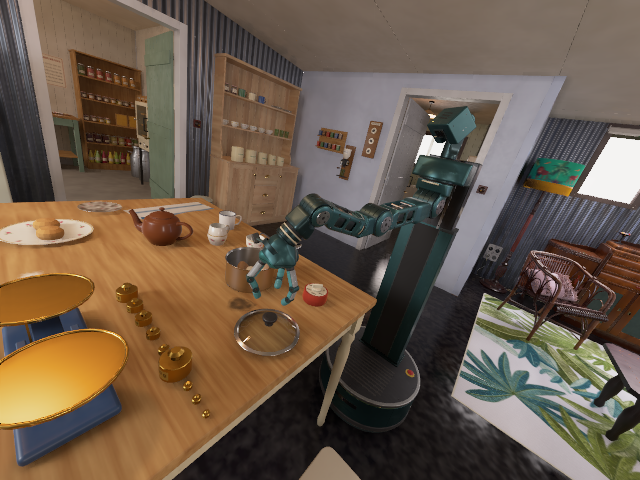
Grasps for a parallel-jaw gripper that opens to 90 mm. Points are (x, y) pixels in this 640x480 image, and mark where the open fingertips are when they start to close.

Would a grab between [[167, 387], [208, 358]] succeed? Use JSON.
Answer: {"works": false, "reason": "misses"}

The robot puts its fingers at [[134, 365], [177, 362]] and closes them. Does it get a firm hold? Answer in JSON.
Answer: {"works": false, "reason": "finger_hits_object"}

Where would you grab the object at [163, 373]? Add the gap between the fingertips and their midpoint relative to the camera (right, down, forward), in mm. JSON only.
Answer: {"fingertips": [[152, 367], [196, 357]], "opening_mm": 80, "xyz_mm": [-306, 258, 518]}

